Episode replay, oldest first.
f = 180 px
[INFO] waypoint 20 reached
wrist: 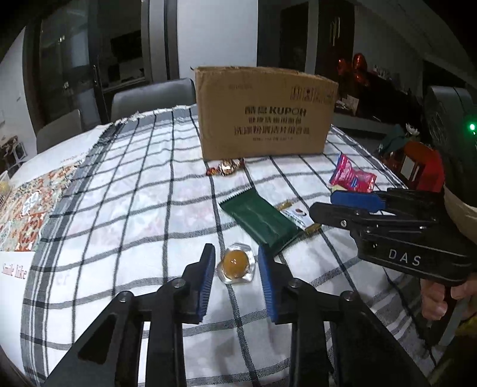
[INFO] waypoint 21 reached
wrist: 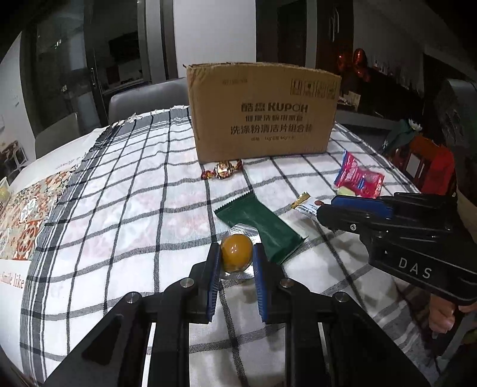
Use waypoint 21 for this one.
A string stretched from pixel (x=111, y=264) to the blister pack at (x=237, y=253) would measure 14.8 cm.
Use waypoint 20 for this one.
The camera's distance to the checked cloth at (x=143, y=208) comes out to 22.3 cm.
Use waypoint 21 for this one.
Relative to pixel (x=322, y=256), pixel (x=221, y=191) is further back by 7.2 cm.
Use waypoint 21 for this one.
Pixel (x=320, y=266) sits 15.6 cm from the camera.
